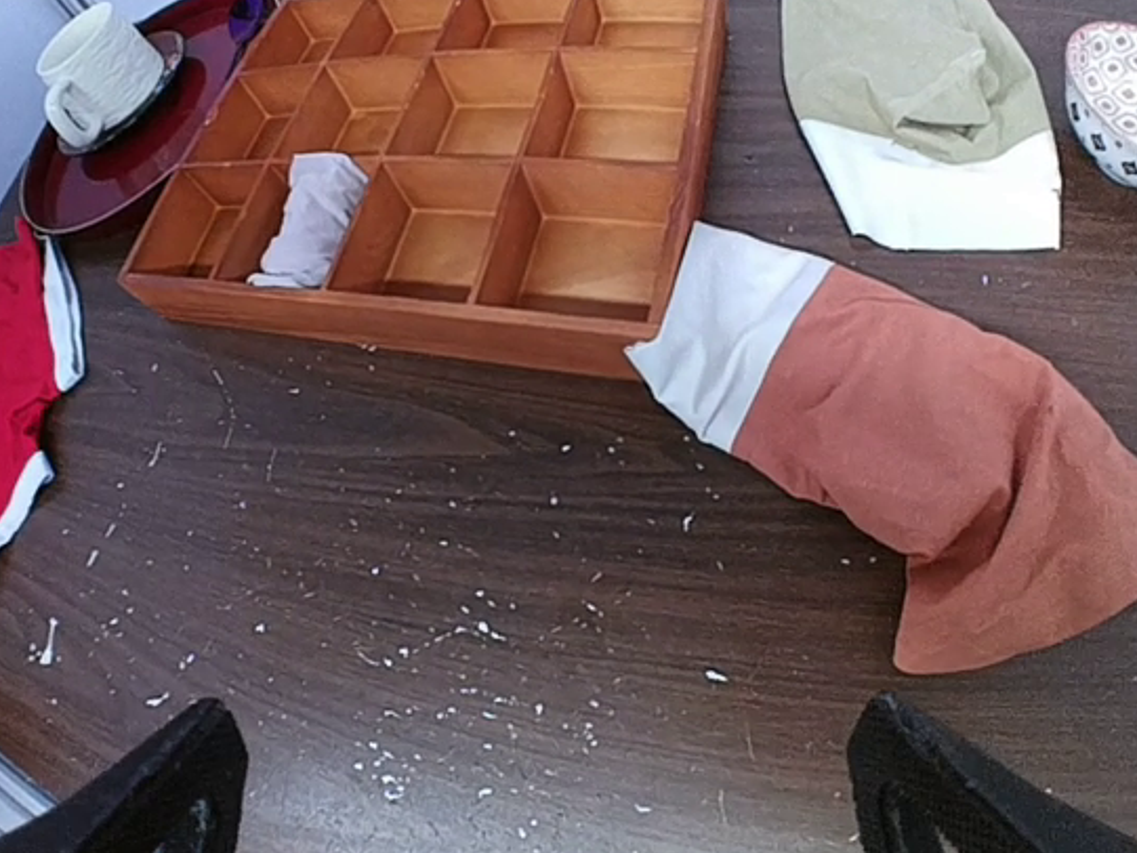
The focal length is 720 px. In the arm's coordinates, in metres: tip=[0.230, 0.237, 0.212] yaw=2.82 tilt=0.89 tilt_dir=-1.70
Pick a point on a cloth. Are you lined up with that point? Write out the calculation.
Cloth: at (894, 414)
Spot straight below the gripper: (665, 709)
Error right in the image: about 0.106 m
Error up in the image: about 0.107 m
Image right, in the arm's axes = (cos(yaw), sin(yaw)) = (cos(2.82), sin(2.82)) = (-0.949, 0.316)
Image up, in the arm's axes = (-sin(yaw), cos(yaw)) = (-0.316, -0.949)
Move = error right * image right + error up * image up = 0.106 * (-0.949, 0.316) + 0.107 * (-0.316, -0.949) = (-0.134, -0.068) m
Target = tip + move = (0.230, 0.237) + (-0.134, -0.068) = (0.096, 0.169) m
Length of the move = sqrt((-0.134)^2 + (-0.068)^2) = 0.150 m
Lined up (within 0.02 m)? 0.150 >= 0.02, so no
